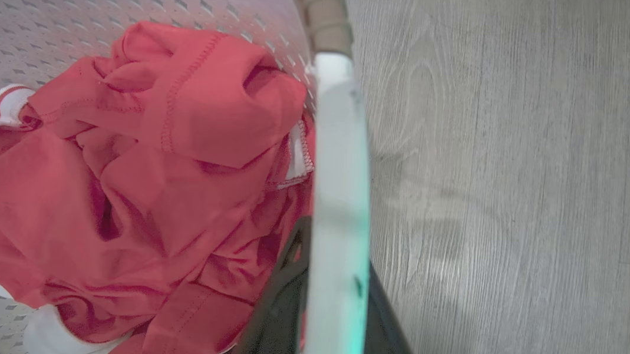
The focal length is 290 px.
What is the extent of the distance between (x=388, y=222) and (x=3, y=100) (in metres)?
0.347

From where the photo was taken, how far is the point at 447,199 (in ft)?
1.109

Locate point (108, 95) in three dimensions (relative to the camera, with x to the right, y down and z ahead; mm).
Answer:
(-105, -41, 147)

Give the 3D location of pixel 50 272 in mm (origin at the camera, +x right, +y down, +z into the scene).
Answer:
(-150, 54, 162)

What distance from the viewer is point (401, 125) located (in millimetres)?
352

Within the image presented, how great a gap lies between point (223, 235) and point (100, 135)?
84mm

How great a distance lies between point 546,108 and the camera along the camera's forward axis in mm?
335

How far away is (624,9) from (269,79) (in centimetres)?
48.4

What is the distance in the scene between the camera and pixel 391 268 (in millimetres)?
337

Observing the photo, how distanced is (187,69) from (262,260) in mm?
109

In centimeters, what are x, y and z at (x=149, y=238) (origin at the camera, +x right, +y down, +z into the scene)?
(-9.0, 3.3, 15.8)

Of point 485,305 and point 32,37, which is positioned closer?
point 32,37

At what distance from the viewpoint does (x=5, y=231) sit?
0.161 meters

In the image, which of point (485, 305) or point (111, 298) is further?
point (485, 305)

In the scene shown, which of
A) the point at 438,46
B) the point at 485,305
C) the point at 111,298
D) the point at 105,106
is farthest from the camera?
the point at 438,46

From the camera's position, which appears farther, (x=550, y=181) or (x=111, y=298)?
(x=550, y=181)

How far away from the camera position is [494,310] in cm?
32.0

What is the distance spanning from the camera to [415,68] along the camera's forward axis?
0.356m

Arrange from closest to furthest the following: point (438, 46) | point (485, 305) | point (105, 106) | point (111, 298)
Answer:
1. point (105, 106)
2. point (111, 298)
3. point (485, 305)
4. point (438, 46)

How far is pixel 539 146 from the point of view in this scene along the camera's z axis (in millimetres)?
332

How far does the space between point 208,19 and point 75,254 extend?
0.143m

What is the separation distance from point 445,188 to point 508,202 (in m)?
0.072

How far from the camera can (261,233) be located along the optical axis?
16.8 cm
